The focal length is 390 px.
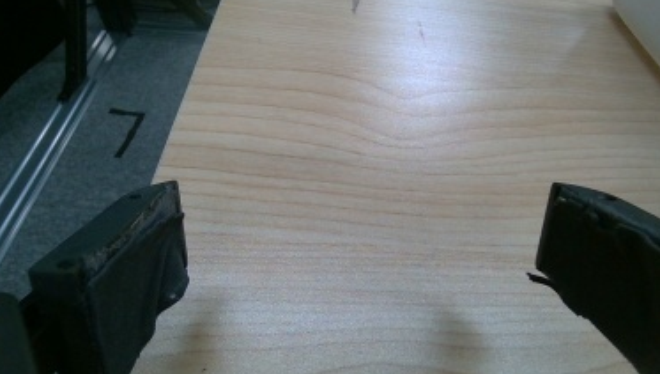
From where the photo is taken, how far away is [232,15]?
194 millimetres

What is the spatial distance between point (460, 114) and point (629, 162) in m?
0.070

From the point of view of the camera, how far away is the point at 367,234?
0.124 metres

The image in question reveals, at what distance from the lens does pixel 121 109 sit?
112.0 cm

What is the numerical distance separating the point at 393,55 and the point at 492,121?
0.186 ft

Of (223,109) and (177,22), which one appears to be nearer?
(223,109)

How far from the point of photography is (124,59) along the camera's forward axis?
1.258m

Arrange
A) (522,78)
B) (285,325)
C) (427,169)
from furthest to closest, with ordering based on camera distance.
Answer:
(522,78), (427,169), (285,325)

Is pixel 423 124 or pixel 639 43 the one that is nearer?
pixel 423 124

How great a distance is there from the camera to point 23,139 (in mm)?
1017

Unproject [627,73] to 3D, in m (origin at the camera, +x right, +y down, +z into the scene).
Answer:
(0.151, -0.057, 0.197)

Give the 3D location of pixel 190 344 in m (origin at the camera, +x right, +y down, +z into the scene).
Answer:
(-0.036, 0.041, 0.098)

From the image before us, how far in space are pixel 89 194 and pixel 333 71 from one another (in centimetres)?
98.0

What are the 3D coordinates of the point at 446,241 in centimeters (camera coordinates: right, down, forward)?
(3.8, 1.8, 12.5)

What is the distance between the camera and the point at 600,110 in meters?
0.176

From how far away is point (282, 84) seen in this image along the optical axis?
16.5 centimetres

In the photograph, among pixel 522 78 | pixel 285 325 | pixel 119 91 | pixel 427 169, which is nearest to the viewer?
pixel 285 325

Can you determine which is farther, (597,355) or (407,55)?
(407,55)

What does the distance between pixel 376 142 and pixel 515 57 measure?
102 millimetres

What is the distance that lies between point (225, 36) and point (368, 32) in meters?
0.071

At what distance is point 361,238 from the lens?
0.123 m

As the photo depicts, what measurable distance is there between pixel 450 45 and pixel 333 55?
6.3cm

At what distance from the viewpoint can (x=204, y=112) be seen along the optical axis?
15.0cm
